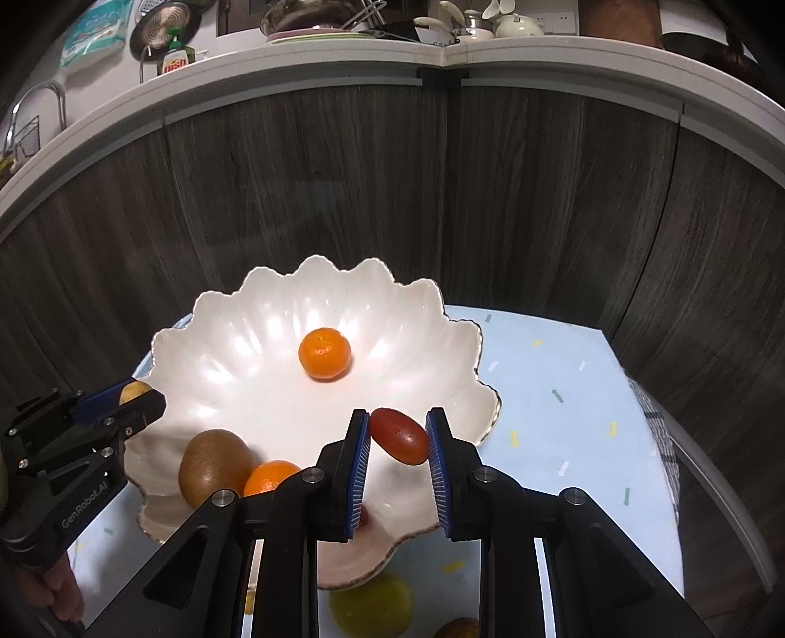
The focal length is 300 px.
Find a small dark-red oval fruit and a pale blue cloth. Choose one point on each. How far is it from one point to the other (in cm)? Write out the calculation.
Small dark-red oval fruit: at (399, 437), depth ~ 11.0 cm
Pale blue cloth: at (564, 393), depth ~ 24.3 cm
Gap across the image ~ 15.3 cm
Depth gap = 24.3 - 11.0 = 13.3 cm
Distance = sqrt(gap across the image**2 + depth gap**2) = sqrt(15.3**2 + 13.3**2) = 20.3 cm
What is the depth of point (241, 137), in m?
0.30
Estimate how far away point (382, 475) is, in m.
0.19
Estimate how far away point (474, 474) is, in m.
0.07
